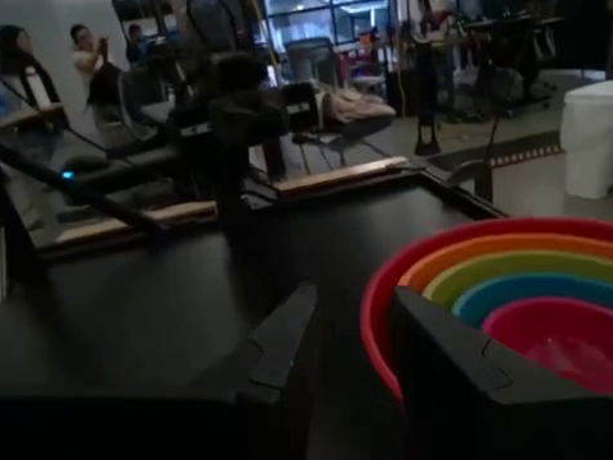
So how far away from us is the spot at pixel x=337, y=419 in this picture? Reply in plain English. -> The z-distance from the camera to the spot at pixel x=337, y=419 is 32.2 centimeters.
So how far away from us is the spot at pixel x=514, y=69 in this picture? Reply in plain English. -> The z-distance from the camera to the spot at pixel x=514, y=69 is 352.4 centimeters.
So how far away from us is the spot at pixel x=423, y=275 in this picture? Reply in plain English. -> The z-distance from the camera to the spot at pixel x=423, y=275 is 32.8 centimeters.
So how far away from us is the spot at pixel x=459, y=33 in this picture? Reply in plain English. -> The z-distance from the camera to the spot at pixel x=459, y=33 is 346.4 centimeters.
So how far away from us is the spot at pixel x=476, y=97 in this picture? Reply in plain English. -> The z-distance from the camera to the spot at pixel x=476, y=97 is 365.2 centimeters.
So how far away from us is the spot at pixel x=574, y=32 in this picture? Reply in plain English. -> The z-distance from the camera to the spot at pixel x=574, y=32 is 353.4 centimeters.
